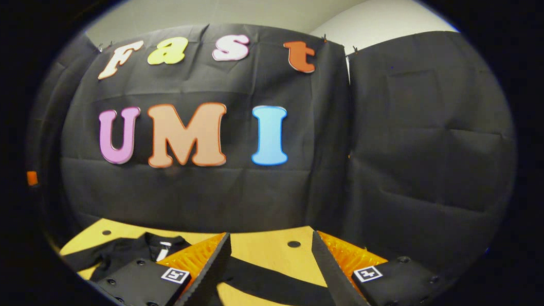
<question>Guess how far the yellow counter at pixel (x=261, y=249) is from the lens. Tell me briefly.</question>
<answer>52.3 cm.</answer>
<question>Could you estimate how far point (x=265, y=297) is from the camera? Tell me briefly.</question>
<answer>About 25.6 cm.</answer>
<question>How much farther away does point (x=354, y=151) sit than point (x=399, y=141)? Tell me briefly.</question>
<answer>Roughly 27.0 cm farther from the camera.</answer>
<question>Give me the range from the camera to point (x=320, y=101). Tell me briefly.</question>
<answer>I'd say 83.7 cm.</answer>
<question>What is the Euclidean distance between the yellow counter at pixel (x=261, y=249) and point (x=320, y=101)? Tell me briefly.</question>
<answer>Roughly 82.8 cm.</answer>
<question>How far from the camera would you say point (x=272, y=230) is? Tell me briefly.</question>
<answer>Estimated at 71.0 cm.</answer>
